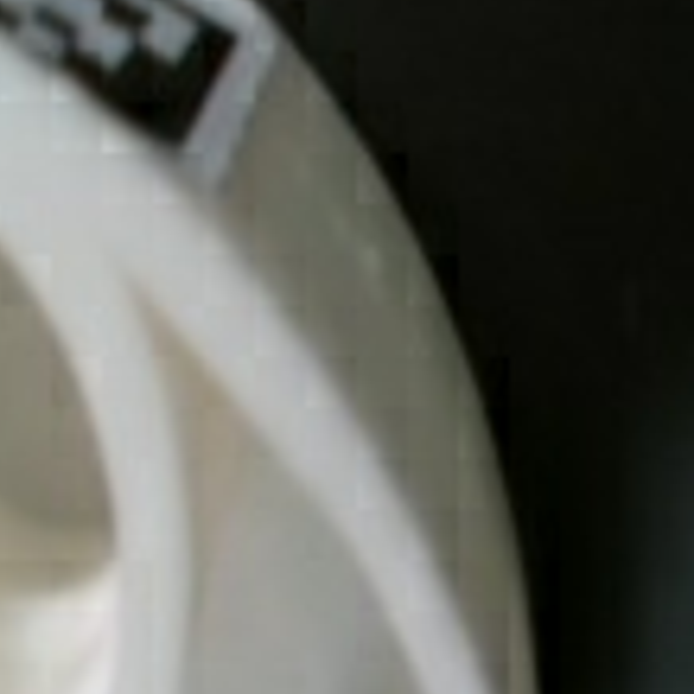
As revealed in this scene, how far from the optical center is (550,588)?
0.090 meters

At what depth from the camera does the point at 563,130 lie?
0.081 m

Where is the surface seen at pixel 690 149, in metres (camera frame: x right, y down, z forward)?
(0.028, -0.009, 0.080)

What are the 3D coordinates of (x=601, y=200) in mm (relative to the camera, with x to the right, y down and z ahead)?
(21, -7, 82)

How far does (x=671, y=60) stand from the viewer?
0.260 feet

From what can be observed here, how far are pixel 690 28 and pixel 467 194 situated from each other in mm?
19

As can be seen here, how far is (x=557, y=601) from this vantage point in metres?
0.090

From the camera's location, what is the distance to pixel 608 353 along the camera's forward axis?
8.5 centimetres

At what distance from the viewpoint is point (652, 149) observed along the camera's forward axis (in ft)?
0.265

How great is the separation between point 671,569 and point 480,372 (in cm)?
2.1

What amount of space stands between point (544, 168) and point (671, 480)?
20 millimetres

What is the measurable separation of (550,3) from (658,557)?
3.0 cm

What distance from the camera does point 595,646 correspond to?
9.0cm

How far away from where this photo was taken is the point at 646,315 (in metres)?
0.084

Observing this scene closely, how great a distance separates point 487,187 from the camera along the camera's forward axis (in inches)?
3.25

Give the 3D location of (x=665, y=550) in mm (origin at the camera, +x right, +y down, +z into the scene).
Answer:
(29, 10, 88)
